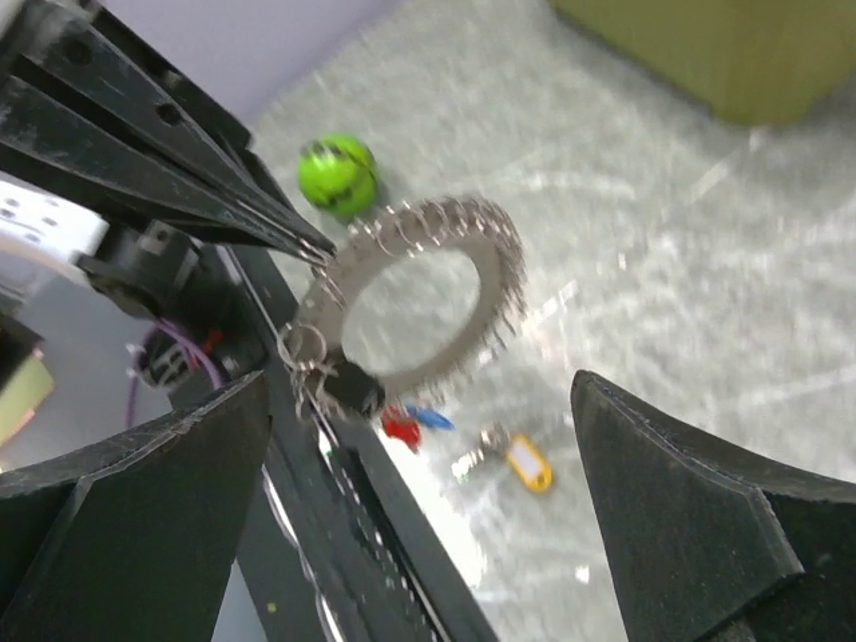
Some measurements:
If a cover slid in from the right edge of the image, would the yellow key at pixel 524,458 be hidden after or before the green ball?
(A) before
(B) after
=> (A)
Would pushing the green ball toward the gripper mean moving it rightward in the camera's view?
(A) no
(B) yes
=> (B)
